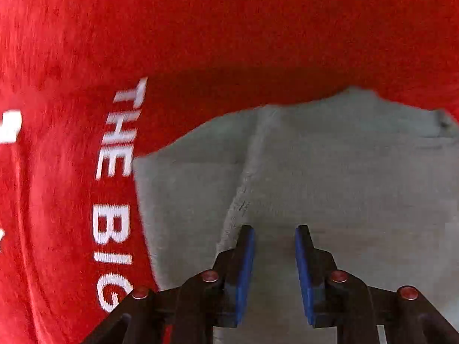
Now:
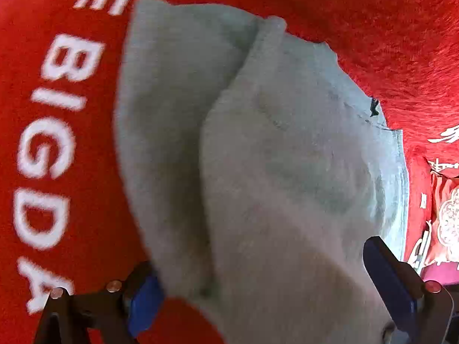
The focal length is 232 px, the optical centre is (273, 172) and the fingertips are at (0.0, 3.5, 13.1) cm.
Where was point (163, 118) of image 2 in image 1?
[186, 267]
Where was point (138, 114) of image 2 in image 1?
[167, 269]
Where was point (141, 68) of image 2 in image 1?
[155, 232]
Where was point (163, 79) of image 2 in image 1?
[176, 233]
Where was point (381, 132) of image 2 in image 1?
out of view
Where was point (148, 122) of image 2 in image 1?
[177, 275]
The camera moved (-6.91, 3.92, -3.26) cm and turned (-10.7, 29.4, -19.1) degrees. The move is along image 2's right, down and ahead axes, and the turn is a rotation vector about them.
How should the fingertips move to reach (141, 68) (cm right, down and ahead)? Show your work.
Same point in image 1: (155, 232)
Lens distortion: large, but it has little effect on this depth
With the camera's turn undone = (155, 232) rotated by (10.7, -29.4, 19.1) degrees = (-85, 115)
Disparity in x = -85 − 141 = -226 px
Pixels from centre = -85 − 273 = -358 px
Depth = (focal length × move right − pixels from centre × move ahead) ÷ disparity = (232 × (-6.91) − (-358) × (-3.26)) ÷ (-226) = (-1603.12 − 1167.08) ÷ (-226) = -2770.2 ÷ (-226) = 12.3 cm
Right of the camera ≈ -8.6 cm
Down from the camera ≈ -6.8 cm
Offset = (right, down, depth) − fingertips = (-8.6, -6.8, 12.3) − (0.0, 3.5, 13.1) = (-8.6, -10.3, -0.8) cm
Between the fingers? no
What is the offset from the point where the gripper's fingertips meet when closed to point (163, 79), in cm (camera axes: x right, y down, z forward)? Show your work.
Same point in image 1: (176, 233)
Lens distortion: large, but it has little effect on this depth
With the camera's turn undone = (176, 233) rotated by (10.7, -29.4, 19.1) degrees = (-35, 129)
Disparity in x = -35 − 163 = -198 px
Pixels from centre = -35 − 273 = -308 px
Depth = (focal length × move right − pixels from centre × move ahead) ÷ disparity = (232 × (-6.91) − (-308) × (-3.26)) ÷ (-198) = (-1603.12 − 1004.08) ÷ (-198) = -2607.2 ÷ (-198) = 13.2 cm
Right of the camera ≈ -7.3 cm
Down from the camera ≈ -6.1 cm
Offset = (right, down, depth) − fingertips = (-7.3, -6.1, 13.2) − (0.0, 3.5, 13.1) = (-7.3, -9.6, 0.1) cm
Between the fingers? no
